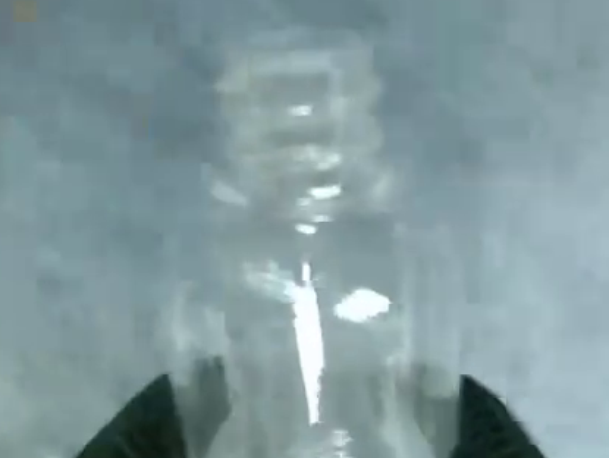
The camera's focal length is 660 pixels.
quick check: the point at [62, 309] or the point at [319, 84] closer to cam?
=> The point at [319, 84]
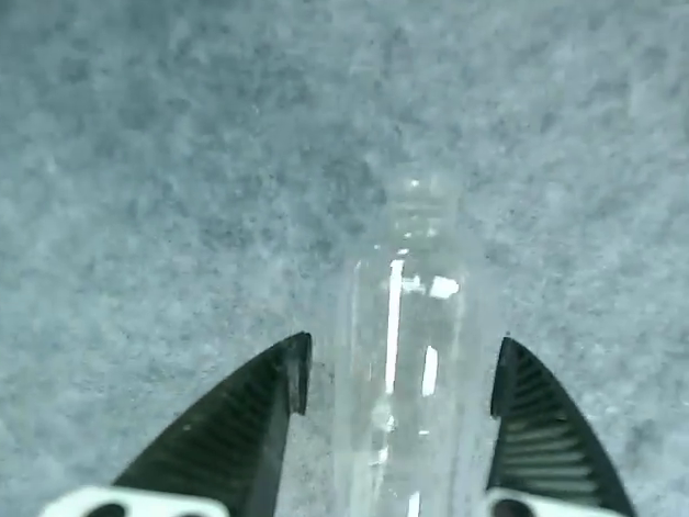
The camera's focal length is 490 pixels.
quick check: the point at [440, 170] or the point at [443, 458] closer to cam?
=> The point at [440, 170]
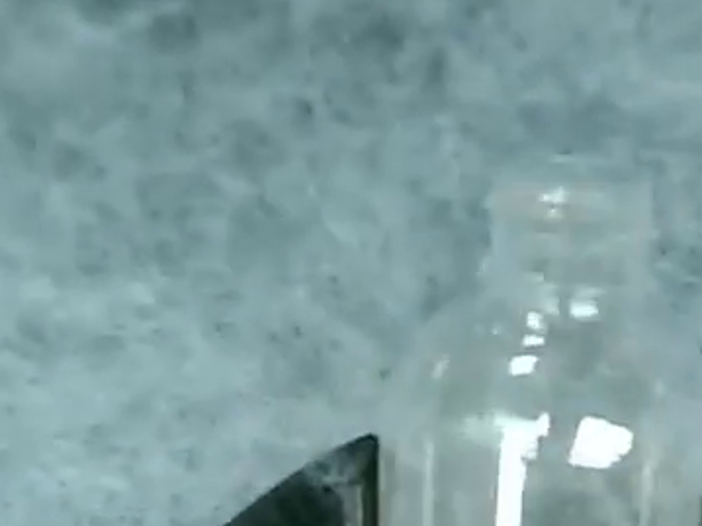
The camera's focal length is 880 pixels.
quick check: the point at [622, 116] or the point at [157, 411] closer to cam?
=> The point at [622, 116]
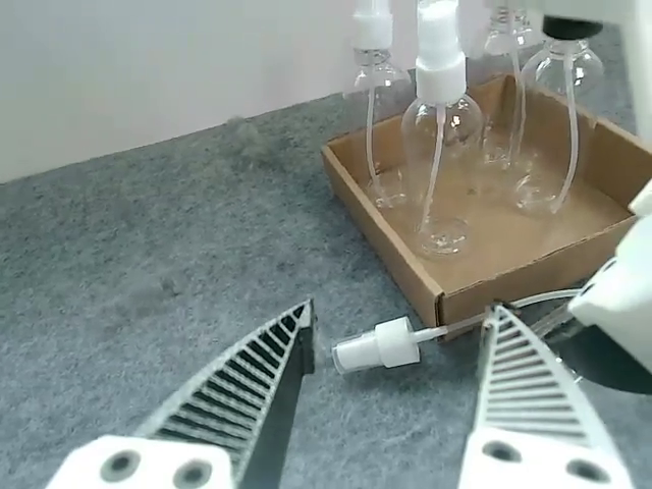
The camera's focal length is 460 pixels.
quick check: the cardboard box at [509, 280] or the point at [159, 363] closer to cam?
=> The cardboard box at [509, 280]
